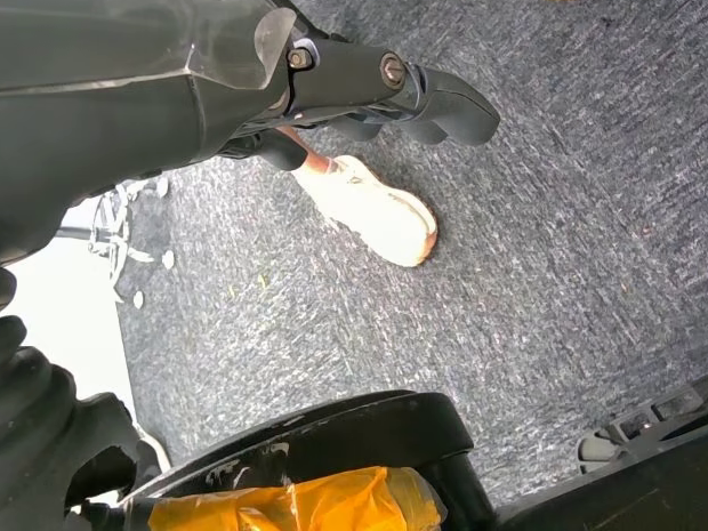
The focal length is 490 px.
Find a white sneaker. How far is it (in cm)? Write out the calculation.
Location: (384, 214)
Edge pixels: (352, 229), (382, 183)
Apparent size = sqrt((382 - 352)^2 + (229 - 183)^2) = 55 px
True size ≈ 8.8 cm
Distance = focal length * true size / apparent size = 490 * 8.8 / 55 = 78.4 cm
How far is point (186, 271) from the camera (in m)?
1.218
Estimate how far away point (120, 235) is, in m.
1.490
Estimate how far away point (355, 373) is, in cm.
81.2
